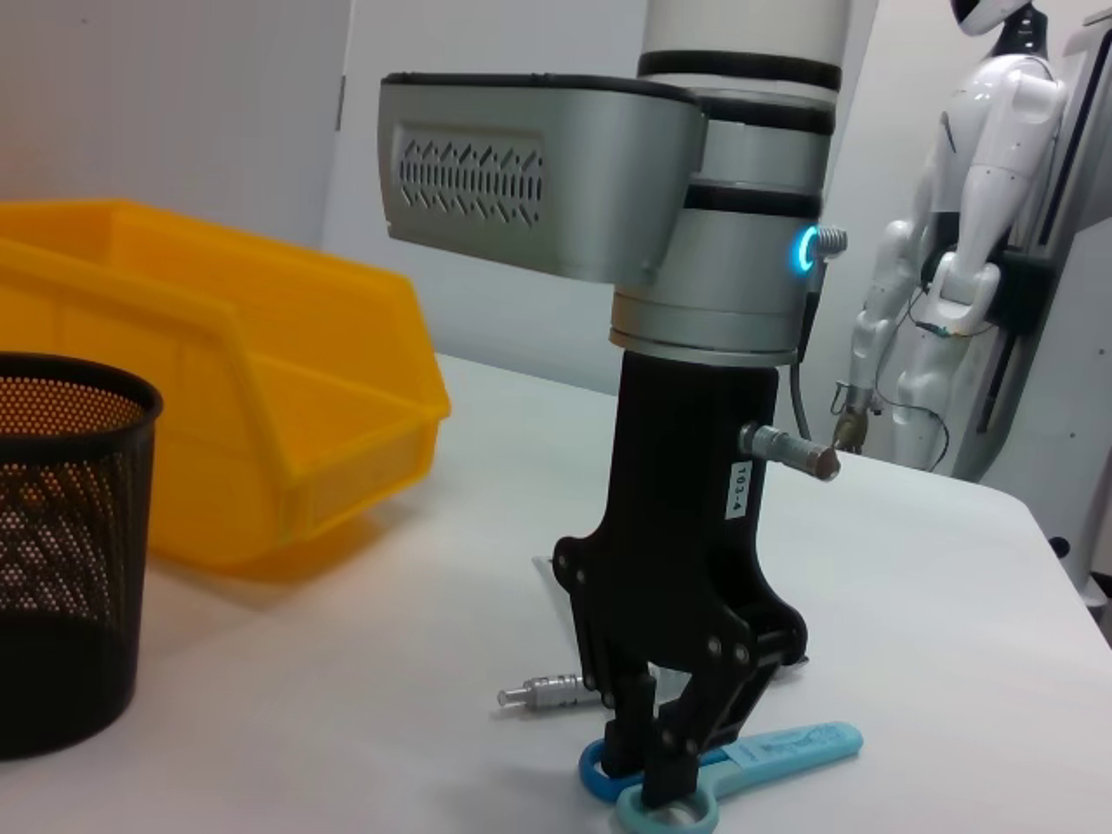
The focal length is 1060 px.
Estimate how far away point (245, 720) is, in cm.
36.2
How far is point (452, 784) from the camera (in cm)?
34.9
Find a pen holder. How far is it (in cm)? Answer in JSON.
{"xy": [54, 539], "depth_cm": 30.7}
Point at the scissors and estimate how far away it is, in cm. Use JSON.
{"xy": [793, 751], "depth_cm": 39.0}
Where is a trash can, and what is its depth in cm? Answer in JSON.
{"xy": [66, 574], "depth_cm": 31.4}
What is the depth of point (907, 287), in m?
2.236
